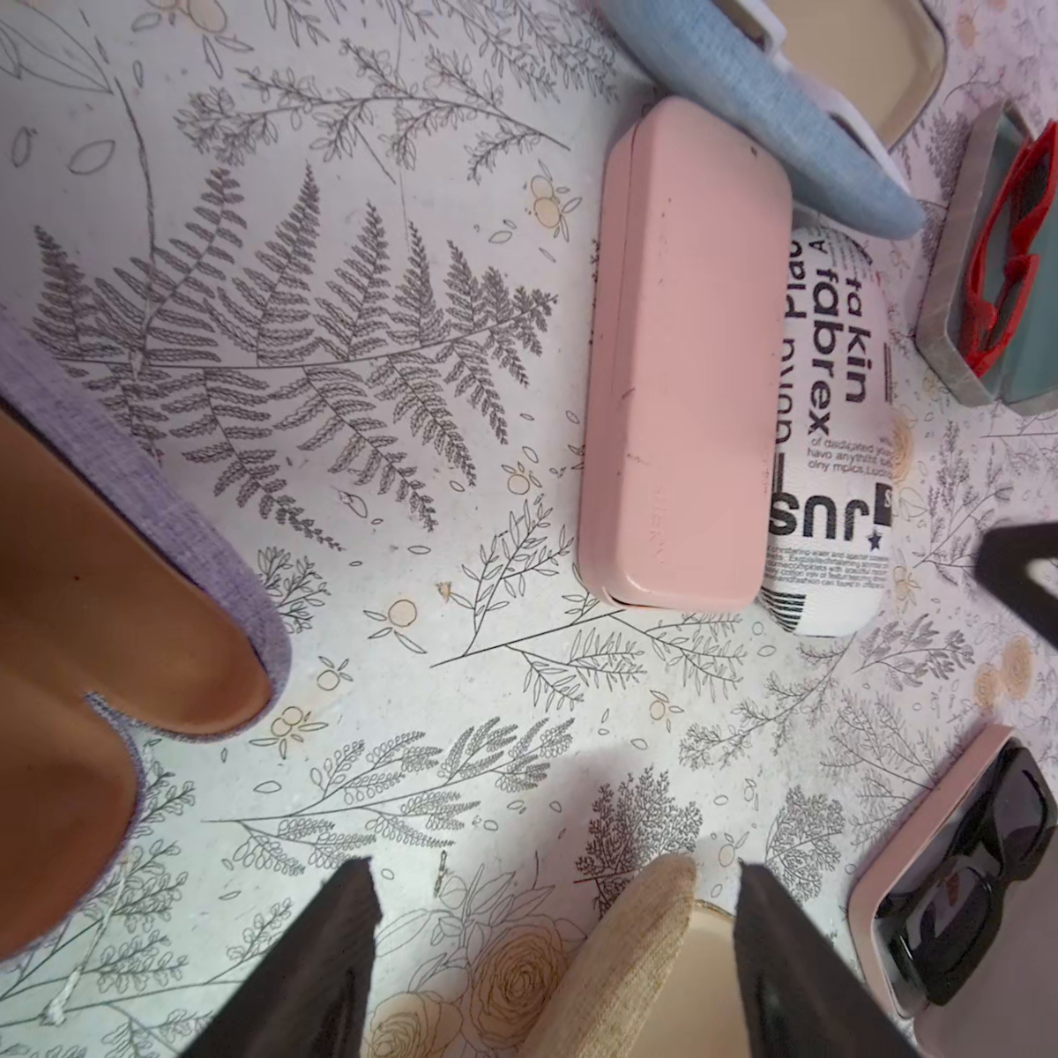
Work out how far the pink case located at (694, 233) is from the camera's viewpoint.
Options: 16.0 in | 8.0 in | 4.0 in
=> 8.0 in
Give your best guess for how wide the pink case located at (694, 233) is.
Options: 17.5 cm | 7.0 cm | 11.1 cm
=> 7.0 cm
